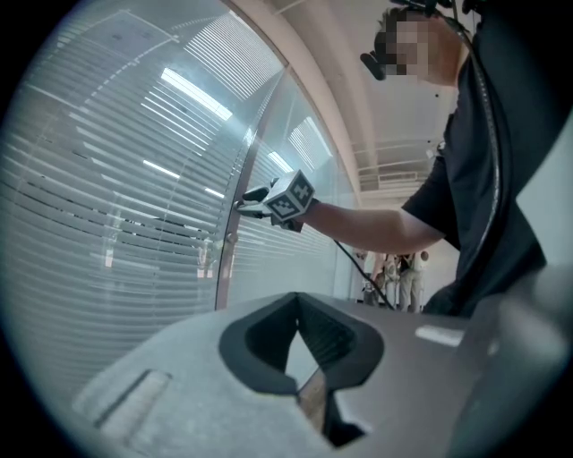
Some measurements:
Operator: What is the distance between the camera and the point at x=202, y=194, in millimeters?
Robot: 323 mm
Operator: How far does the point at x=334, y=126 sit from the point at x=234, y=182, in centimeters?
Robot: 179.8 cm
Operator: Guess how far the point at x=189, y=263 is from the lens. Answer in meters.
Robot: 0.284 m
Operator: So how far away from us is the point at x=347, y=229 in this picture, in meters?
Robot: 0.290 m
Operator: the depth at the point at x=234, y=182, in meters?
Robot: 0.402 m
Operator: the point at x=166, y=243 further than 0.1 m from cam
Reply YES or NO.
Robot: YES
